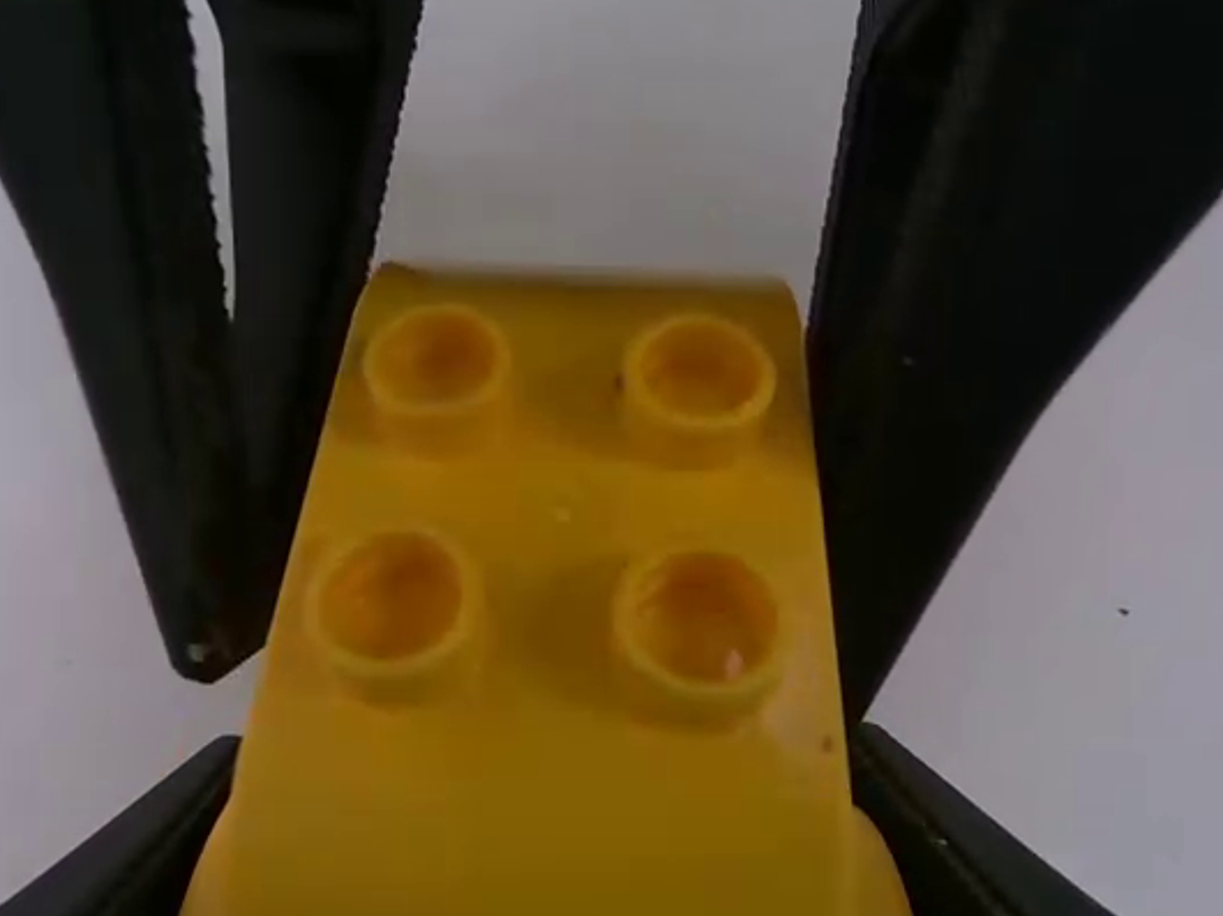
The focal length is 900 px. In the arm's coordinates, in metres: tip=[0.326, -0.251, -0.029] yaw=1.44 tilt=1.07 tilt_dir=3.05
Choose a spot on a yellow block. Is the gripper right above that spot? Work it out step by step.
Yellow block: at (543, 769)
Where the gripper would land: (543, 783)
Gap right in the image ≈ 0.004 m
Gap up in the image ≈ -0.013 m
Image right, in the arm's axes = (cos(yaw), sin(yaw)) = (cos(1.44), sin(1.44)) = (0.130, 0.991)
Image up, in the arm's axes = (-sin(yaw), cos(yaw)) = (-0.991, 0.130)
Move = gap right · image right + gap up · image up = 0.004 · (0.130, 0.991) + (-0.013) · (-0.991, 0.130) = (0.013, 0.002) m
Target = tip + move = (0.326, -0.251) + (0.013, 0.002) = (0.339, -0.249) m
Length of the move = √(0.013² + 0.002²) = 0.013 m
Lined up (within 0.02 m)? 0.013 < 0.02, so yes
